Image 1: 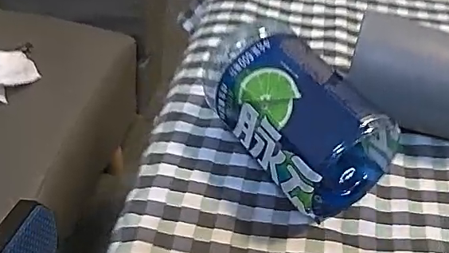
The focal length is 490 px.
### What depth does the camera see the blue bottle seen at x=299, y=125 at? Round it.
10 inches

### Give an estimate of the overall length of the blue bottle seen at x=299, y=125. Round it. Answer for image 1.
5 inches

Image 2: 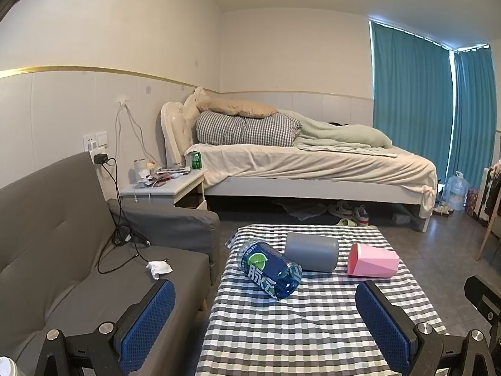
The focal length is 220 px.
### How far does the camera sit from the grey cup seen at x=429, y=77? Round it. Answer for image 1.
11 inches

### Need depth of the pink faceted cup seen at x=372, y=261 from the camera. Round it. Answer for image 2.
15 inches

